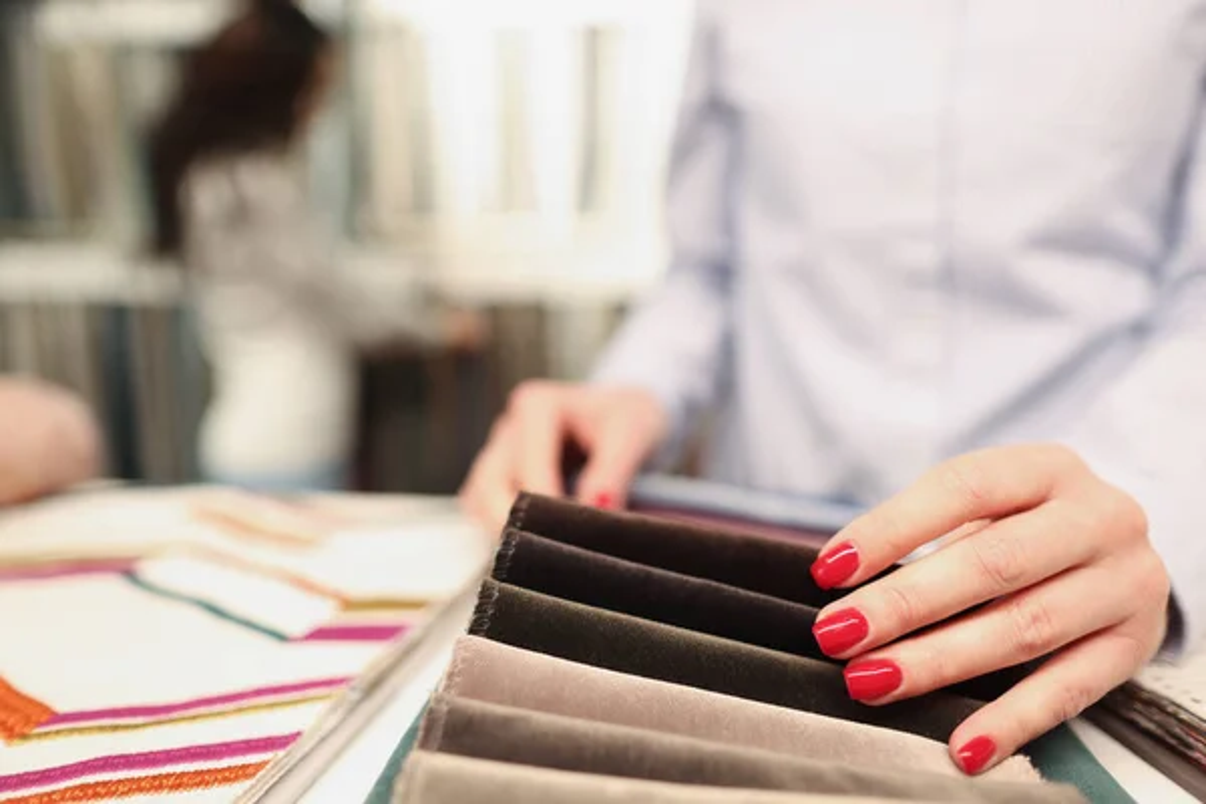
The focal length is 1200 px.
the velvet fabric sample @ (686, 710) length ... 6.3 inches.
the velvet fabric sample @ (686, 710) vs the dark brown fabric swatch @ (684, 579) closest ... The velvet fabric sample.
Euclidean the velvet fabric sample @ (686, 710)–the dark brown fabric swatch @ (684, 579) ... 2.2 inches.
